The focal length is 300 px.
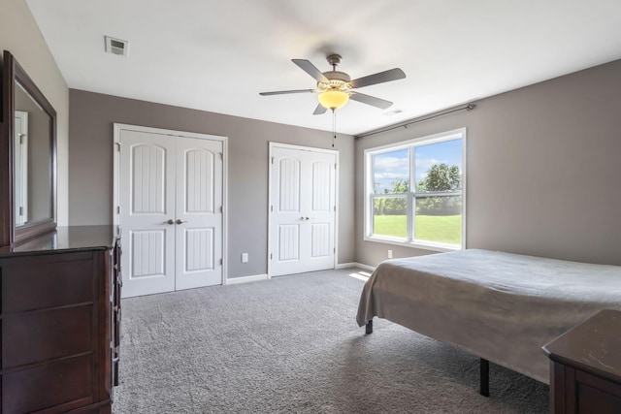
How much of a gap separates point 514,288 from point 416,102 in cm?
254

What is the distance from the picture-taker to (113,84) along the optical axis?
10.6 feet

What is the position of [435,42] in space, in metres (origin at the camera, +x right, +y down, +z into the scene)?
(0.97, -1.28, 2.32)

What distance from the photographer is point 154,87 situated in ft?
10.8

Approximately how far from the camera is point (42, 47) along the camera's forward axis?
227 centimetres

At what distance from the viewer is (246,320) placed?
2.98 m

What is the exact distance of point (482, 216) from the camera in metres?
3.55

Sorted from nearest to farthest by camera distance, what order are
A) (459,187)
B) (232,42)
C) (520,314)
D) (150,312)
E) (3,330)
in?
(3,330) < (520,314) < (232,42) < (150,312) < (459,187)

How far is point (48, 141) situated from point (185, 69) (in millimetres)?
1283

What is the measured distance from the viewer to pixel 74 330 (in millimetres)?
1321

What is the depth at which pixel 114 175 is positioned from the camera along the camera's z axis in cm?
353

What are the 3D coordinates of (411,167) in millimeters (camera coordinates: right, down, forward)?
(1520, -596, 4473)

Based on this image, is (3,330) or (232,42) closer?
(3,330)

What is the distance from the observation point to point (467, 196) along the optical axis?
3.71 meters

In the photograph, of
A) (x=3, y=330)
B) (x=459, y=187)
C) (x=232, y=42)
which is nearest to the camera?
(x=3, y=330)

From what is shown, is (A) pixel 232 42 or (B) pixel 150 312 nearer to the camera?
(A) pixel 232 42

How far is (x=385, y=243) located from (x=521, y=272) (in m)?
2.64

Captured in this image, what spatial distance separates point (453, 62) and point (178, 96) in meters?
3.00

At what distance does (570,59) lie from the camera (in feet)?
8.40

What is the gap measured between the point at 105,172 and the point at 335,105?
283 centimetres

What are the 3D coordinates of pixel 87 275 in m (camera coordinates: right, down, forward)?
(-1.02, 0.31, 1.36)

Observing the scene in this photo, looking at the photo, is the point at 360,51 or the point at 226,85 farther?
the point at 226,85

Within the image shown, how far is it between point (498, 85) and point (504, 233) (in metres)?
1.60
